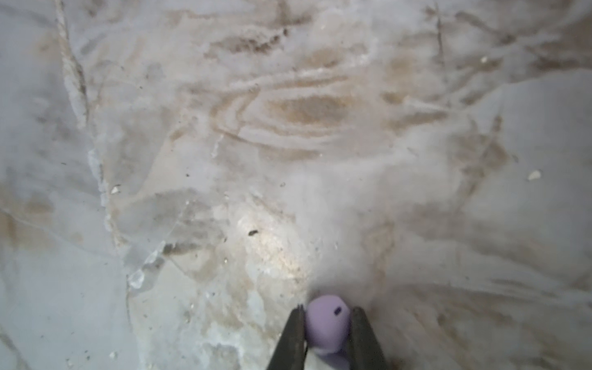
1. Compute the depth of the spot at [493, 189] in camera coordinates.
0.08 m.
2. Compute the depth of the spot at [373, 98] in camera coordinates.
0.09 m.
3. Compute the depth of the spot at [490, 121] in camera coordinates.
0.08 m.
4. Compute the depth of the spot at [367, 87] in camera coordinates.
0.09 m.
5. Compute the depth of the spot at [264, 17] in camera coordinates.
0.10 m.
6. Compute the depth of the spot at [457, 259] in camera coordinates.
0.09 m.
